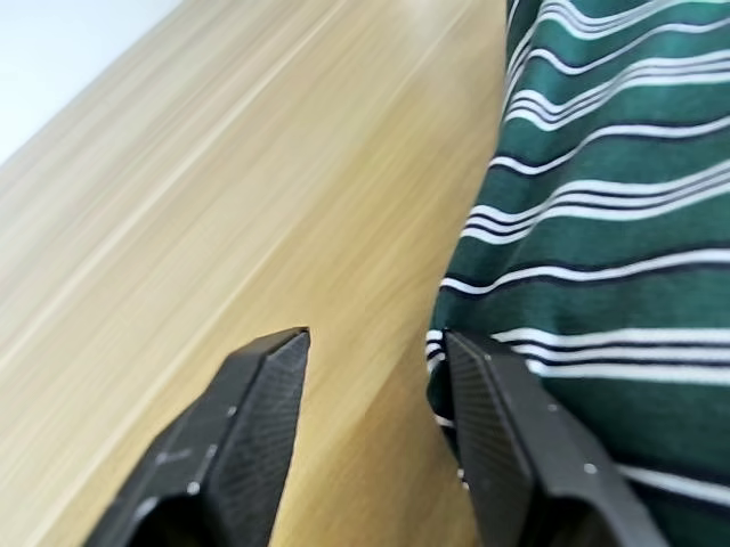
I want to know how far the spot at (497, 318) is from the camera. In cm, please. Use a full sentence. The range from the camera to the spot at (497, 318) is 9.0 centimetres.
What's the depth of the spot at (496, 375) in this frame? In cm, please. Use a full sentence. The spot at (496, 375) appears at a camera distance of 6.6 centimetres.
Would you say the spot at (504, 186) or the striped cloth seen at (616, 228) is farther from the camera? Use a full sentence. Between the spot at (504, 186) and the striped cloth seen at (616, 228), the object deeper in the scene is the spot at (504, 186).
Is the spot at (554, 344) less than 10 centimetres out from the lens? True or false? true
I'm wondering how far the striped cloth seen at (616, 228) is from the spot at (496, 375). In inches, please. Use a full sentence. The actual distance between the spot at (496, 375) and the striped cloth seen at (616, 228) is close to 1.8 inches.
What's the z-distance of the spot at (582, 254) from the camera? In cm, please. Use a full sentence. Relative to the camera, the spot at (582, 254) sits at a depth of 8.1 centimetres.
